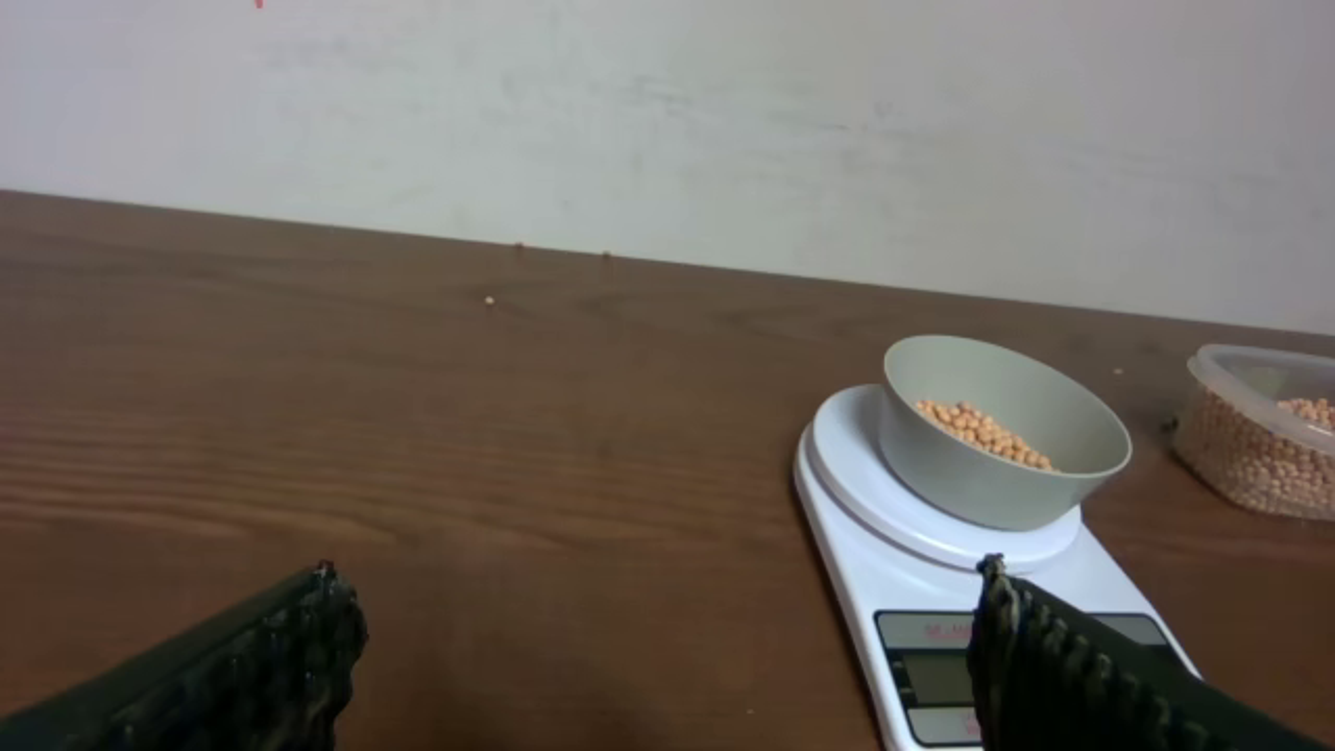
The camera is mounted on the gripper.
### Determine the physical width of the bowl at (1004, 493). (in cm) Tell me briefly.
From the image, the width of the bowl at (1004, 493) is estimated at 11.6 centimeters.

### Please tell me the depth of the bowl at (1004, 493) as seen from the camera. (in cm) Tell me briefly.
Relative to the camera, the bowl at (1004, 493) sits at a depth of 29.7 centimeters.

